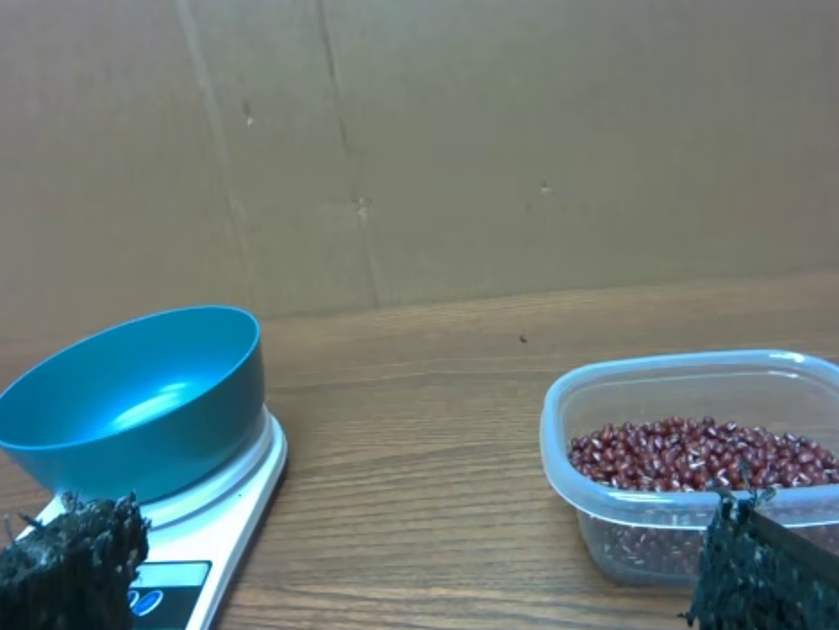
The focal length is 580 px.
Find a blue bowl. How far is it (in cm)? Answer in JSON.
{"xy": [84, 443], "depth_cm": 29.6}
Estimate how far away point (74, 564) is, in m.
0.078
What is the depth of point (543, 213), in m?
0.591
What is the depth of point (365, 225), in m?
0.621
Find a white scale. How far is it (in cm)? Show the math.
Location: (204, 518)
Edge pixels: (149, 503), (246, 550)
Size in pixels = √((246 - 149)² + (550 - 503)²) = 108 px
Physical size ≈ 6.4 cm
Distance = focal length × physical size / size in pixels = 580 × 6.4 / 108 = 34.4 cm
